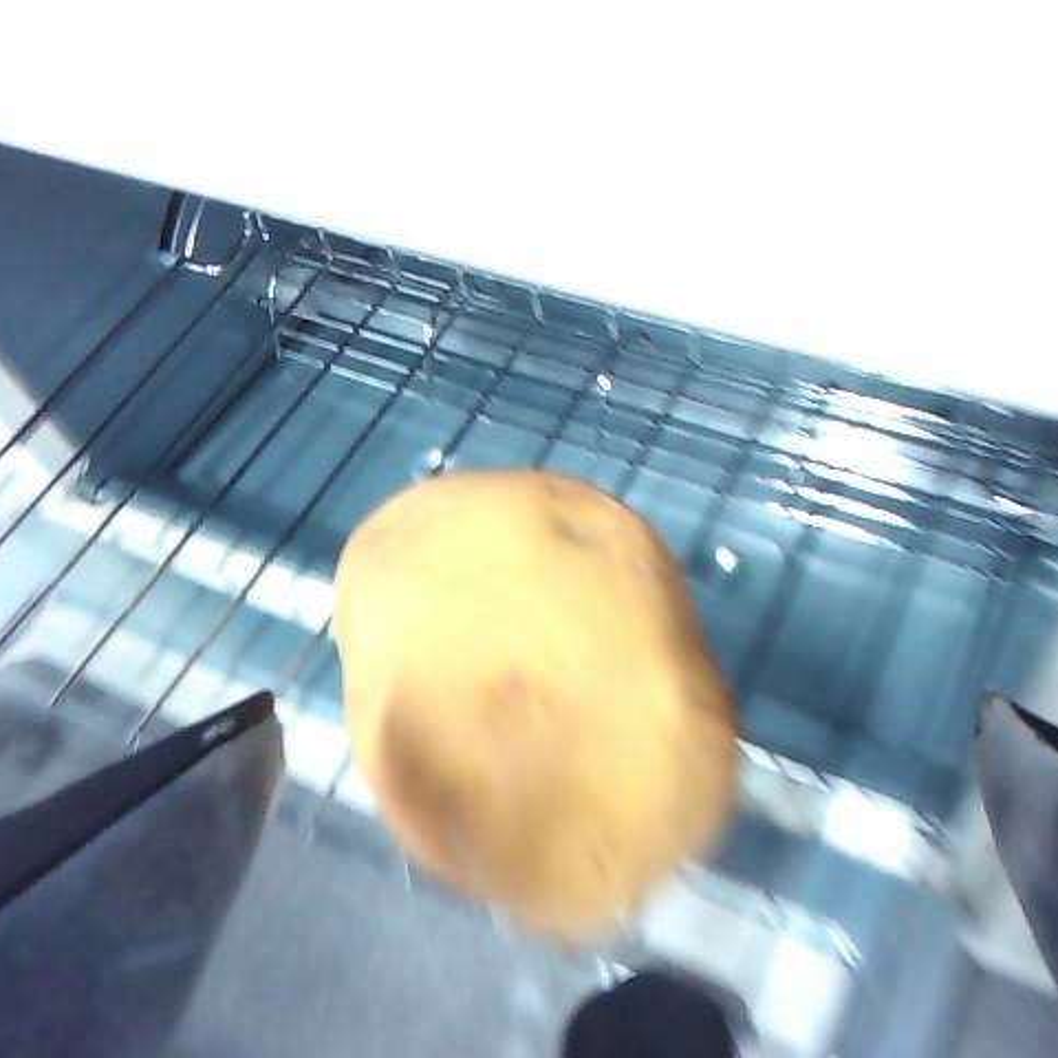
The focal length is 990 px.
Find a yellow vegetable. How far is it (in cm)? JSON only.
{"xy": [538, 706], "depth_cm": 14.4}
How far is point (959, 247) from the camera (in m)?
0.091
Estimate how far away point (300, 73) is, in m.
0.119
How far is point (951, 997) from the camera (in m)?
0.240
